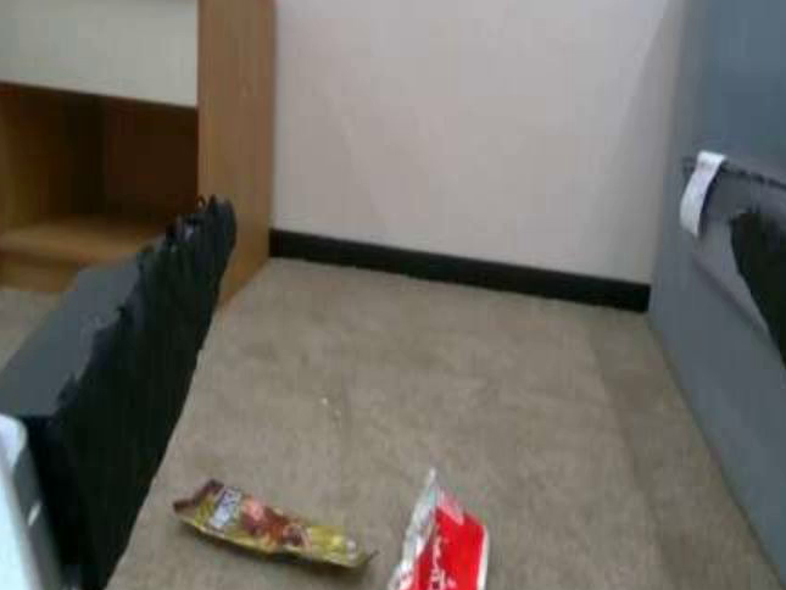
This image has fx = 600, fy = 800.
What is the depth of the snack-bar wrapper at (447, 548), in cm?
60.7
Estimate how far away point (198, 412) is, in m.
0.795
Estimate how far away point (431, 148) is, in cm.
126.7
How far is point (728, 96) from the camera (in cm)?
102.9
